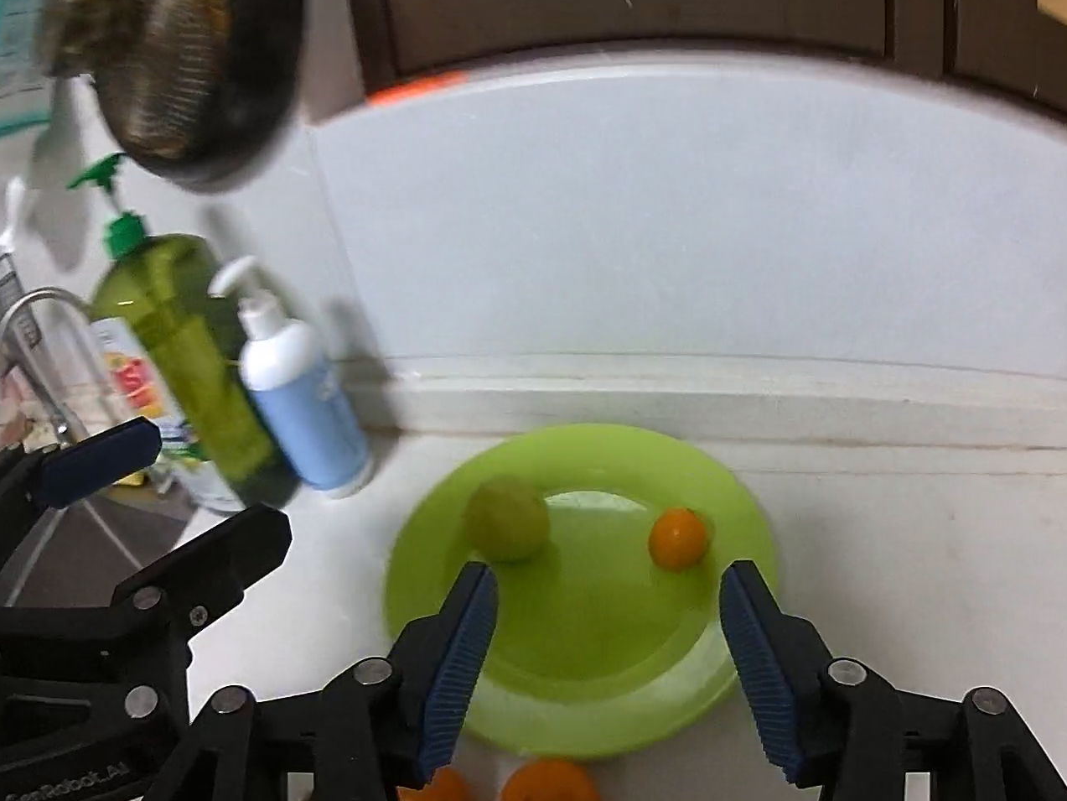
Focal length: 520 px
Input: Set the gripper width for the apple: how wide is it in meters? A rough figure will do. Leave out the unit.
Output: 0.05
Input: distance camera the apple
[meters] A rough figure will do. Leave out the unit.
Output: 0.27
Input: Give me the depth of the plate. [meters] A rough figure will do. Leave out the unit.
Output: 0.24
